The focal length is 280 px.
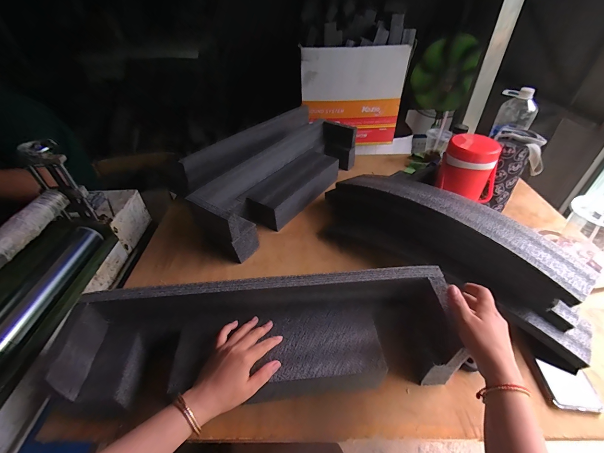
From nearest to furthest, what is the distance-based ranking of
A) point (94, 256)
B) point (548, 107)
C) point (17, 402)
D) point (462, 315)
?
point (462, 315)
point (17, 402)
point (94, 256)
point (548, 107)

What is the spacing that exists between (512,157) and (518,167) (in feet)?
0.112

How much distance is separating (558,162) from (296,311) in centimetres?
141.3

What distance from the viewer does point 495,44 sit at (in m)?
1.169

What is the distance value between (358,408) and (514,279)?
0.378 metres

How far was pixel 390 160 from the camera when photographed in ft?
3.811

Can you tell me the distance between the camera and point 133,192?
86.4 cm

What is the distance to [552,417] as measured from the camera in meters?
0.471

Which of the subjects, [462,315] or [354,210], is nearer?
[462,315]

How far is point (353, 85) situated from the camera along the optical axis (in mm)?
1340

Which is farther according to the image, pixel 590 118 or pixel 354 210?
pixel 590 118

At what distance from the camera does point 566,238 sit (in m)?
0.723

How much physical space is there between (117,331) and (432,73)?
5.934 ft

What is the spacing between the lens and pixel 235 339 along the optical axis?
1.535 feet

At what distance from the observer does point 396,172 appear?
3.466 feet

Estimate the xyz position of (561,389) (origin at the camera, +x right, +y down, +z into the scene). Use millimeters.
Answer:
(457, 288, 502)

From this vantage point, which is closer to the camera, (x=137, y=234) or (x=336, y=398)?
(x=336, y=398)

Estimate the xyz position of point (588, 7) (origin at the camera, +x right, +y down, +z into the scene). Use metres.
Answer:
(1.088, -0.830, 1.079)

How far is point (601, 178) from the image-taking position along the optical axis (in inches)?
44.75

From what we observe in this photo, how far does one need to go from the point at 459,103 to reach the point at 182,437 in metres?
1.833

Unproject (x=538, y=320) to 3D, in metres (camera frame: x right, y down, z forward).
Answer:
(0.452, 0.179, 0.542)

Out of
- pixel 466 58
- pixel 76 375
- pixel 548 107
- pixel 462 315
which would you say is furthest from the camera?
pixel 466 58

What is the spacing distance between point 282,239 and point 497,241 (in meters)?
0.500
